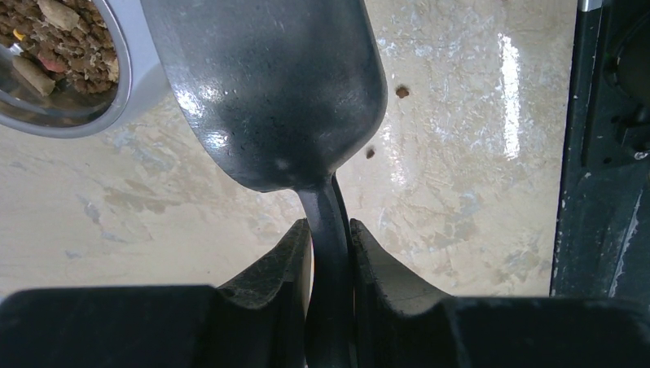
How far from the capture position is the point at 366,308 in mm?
92

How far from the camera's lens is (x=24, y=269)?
1.459ft

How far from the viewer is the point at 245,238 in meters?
0.379

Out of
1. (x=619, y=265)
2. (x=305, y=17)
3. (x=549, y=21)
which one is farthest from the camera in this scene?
(x=619, y=265)

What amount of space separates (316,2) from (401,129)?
0.202 meters

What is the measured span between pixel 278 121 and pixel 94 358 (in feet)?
0.230

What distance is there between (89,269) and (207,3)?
18.28 inches

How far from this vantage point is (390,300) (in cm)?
7.0

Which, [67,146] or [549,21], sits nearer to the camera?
[549,21]

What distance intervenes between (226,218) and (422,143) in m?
0.205

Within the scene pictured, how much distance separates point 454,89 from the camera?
253 mm

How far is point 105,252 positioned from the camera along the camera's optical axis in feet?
1.350

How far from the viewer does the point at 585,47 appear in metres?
0.226

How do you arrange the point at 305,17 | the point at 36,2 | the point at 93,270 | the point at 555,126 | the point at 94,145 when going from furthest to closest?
the point at 93,270 > the point at 94,145 > the point at 555,126 > the point at 36,2 > the point at 305,17

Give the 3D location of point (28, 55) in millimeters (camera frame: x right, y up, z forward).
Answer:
(-197, 85, 237)

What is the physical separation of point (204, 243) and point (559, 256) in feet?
1.260

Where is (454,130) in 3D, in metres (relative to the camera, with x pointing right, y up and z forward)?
(0.103, 0.042, 0.276)

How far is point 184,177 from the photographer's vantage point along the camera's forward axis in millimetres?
325

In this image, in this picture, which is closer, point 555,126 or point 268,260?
point 268,260

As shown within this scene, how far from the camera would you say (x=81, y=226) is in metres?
0.382

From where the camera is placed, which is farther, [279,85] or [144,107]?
[144,107]

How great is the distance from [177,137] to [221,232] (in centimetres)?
12.0

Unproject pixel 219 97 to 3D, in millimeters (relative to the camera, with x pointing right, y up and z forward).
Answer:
(-26, 22, 89)
